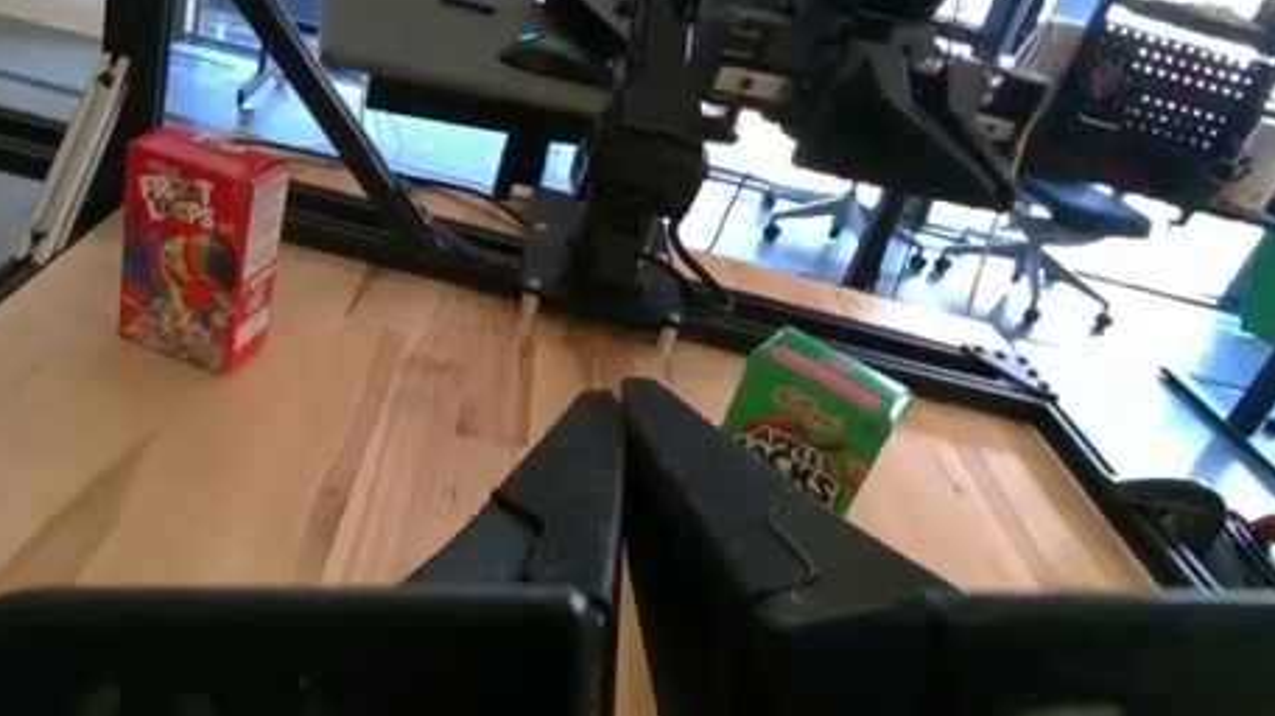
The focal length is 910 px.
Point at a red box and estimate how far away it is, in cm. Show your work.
Pixel: (202, 185)
Edges: (184, 358), (212, 136)
Apparent span = √((212 − 184)² + (358 − 136)²) = 224 px
True span ≈ 12.7 cm
Depth = focal length × true span / apparent span = 910 × 12.7 / 224 = 51.6 cm
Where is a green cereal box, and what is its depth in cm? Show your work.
Pixel: (817, 409)
Edges: (745, 376), (876, 452)
Apparent span = √((876 − 745)² + (452 − 376)²) = 151 px
True span ≈ 6.9 cm
Depth = focal length × true span / apparent span = 910 × 6.9 / 151 = 41.6 cm
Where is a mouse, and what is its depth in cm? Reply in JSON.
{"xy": [543, 57], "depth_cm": 103.4}
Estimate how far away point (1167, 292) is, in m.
3.724
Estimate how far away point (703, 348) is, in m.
0.693
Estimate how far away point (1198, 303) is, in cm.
379.6
